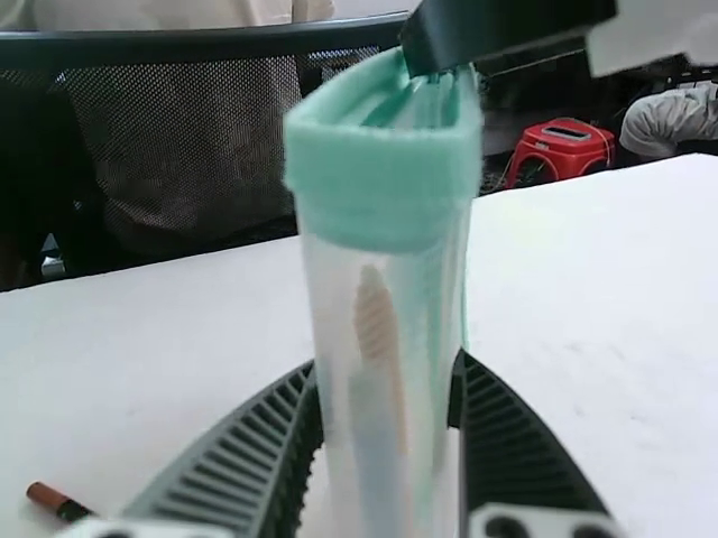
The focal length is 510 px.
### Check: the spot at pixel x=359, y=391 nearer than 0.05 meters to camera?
No

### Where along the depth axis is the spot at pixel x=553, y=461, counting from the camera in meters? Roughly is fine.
0.09 meters

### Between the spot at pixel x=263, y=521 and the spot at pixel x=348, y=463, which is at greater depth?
The spot at pixel x=348, y=463

